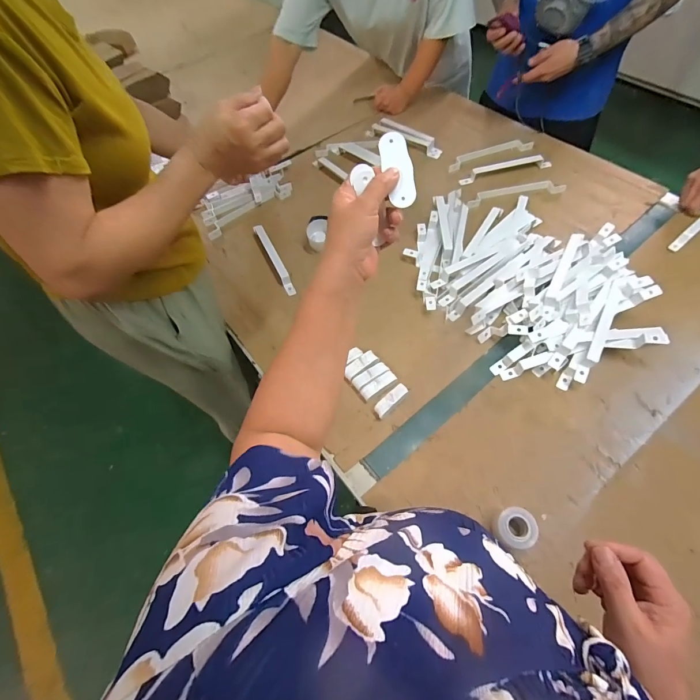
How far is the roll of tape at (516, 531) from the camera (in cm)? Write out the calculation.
Edge pixels: (494, 528), (538, 528)
Physical size: about 7.0 cm
Size in the image = 538 - 494 = 44 px
Focal length: about 360 px
Distance = focal length * physical size / size in the image = 360 * 7.0 / 44 = 57.3 cm
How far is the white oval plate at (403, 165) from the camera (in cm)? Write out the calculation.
Edge pixels: (388, 131), (407, 207)
Physical size: about 7.8 cm
Size in the image = sqrt((407 - 388)^2 + (207 - 131)^2) = 78 px
Distance = focal length * physical size / size in the image = 360 * 7.8 / 78 = 36.0 cm
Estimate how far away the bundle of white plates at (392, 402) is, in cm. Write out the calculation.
Edge pixels: (376, 414), (405, 386)
Physical size: about 7.9 cm
Size in the image = sqrt((405 - 376)^2 + (414 - 386)^2) = 40 px
Distance = focal length * physical size / size in the image = 360 * 7.9 / 40 = 71.1 cm
